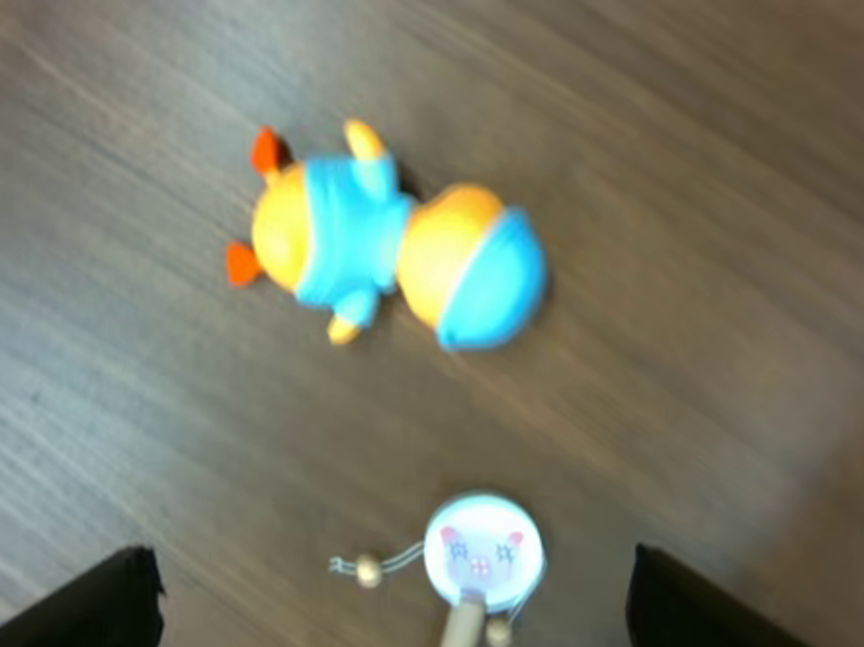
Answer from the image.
The remaining forward travel before the fingers are even with the wooden handle is 12.1cm.
Lining my fingers up with the wooden handle takes a sideways move of 2.9cm to the right.
